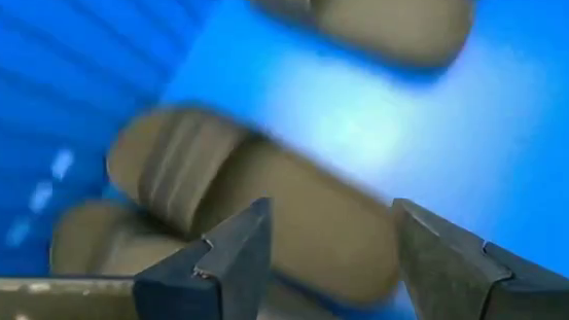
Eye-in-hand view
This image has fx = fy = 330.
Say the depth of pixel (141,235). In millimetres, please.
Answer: 234 millimetres
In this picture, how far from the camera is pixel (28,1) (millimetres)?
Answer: 203 millimetres
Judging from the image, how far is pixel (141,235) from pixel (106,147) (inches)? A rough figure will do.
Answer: 4 inches
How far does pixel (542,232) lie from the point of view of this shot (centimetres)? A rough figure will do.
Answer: 24 centimetres
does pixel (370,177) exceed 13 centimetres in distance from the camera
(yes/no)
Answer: yes
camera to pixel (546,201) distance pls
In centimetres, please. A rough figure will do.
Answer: 24 centimetres
